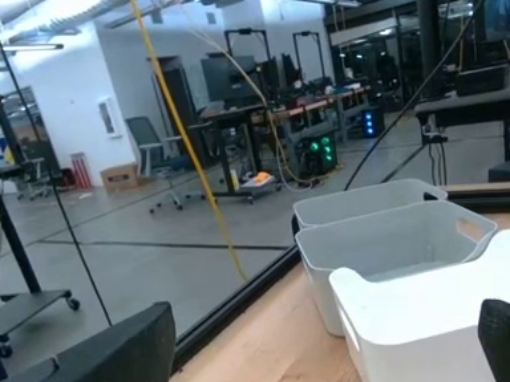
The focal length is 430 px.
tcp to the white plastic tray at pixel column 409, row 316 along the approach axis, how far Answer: About 25.1 cm
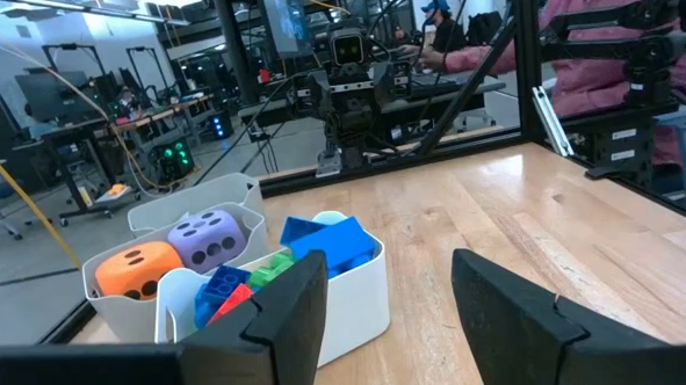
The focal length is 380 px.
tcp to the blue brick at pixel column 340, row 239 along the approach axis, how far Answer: About 19.7 cm
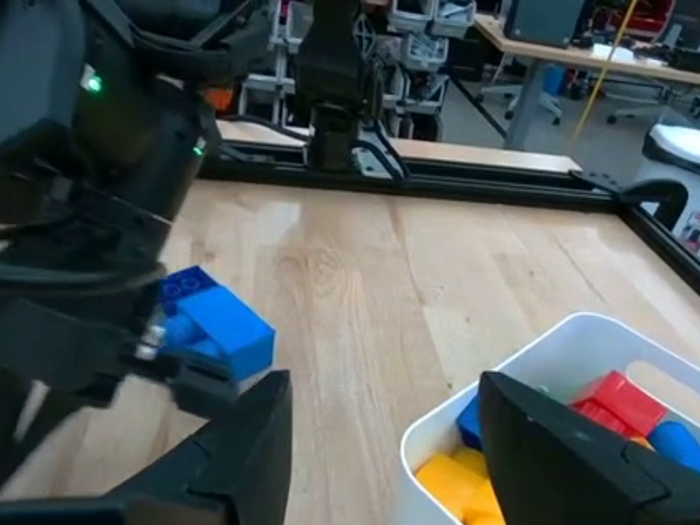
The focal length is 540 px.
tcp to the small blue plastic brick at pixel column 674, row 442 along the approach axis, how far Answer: About 14.5 cm
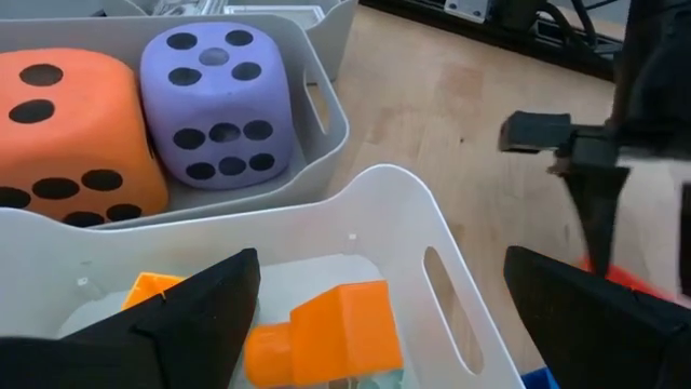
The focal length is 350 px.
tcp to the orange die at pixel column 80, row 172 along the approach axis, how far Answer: About 5.9 cm
